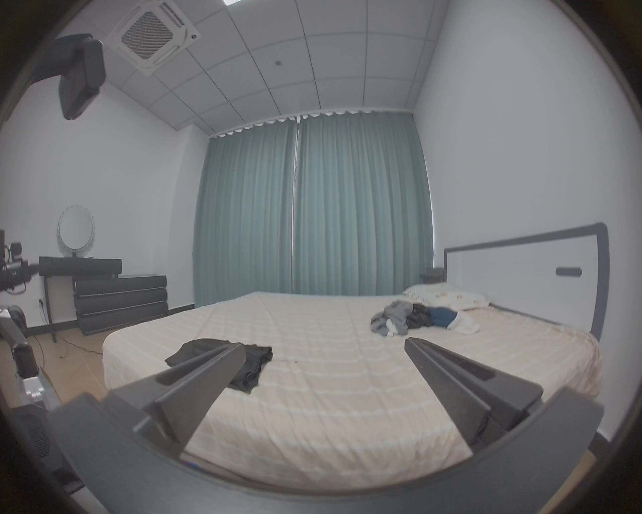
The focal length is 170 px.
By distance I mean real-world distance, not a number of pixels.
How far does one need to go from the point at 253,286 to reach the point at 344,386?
2.01 meters

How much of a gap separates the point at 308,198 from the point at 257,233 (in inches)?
31.49

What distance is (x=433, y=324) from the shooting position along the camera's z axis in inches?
28.84

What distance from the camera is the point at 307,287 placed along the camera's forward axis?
204.0 centimetres

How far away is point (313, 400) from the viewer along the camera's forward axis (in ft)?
1.09

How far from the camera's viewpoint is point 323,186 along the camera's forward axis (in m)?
2.04

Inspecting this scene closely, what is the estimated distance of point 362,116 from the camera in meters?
1.99

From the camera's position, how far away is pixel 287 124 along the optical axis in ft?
7.08

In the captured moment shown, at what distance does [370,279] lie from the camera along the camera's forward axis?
1.93m

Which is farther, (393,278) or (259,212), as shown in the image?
(259,212)

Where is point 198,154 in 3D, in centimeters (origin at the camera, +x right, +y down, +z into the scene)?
(-202.3, -169.1, 222.7)

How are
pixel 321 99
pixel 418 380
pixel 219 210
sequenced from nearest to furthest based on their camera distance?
pixel 418 380, pixel 321 99, pixel 219 210

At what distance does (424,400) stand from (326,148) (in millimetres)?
2489

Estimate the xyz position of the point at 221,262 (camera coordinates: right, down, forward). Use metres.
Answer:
(-1.404, 0.077, 2.244)

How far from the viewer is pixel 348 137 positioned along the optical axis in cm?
201.5

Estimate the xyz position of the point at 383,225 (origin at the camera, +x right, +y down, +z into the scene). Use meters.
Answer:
(0.710, -0.371, 1.914)

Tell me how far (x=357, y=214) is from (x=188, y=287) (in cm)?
261.5

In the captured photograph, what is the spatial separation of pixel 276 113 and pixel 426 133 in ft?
6.88

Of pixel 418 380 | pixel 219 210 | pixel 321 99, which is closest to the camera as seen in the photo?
pixel 418 380

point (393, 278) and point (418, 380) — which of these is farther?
point (393, 278)

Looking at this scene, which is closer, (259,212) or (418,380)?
(418,380)

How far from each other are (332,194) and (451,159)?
1.34m

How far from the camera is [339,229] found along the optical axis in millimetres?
1991
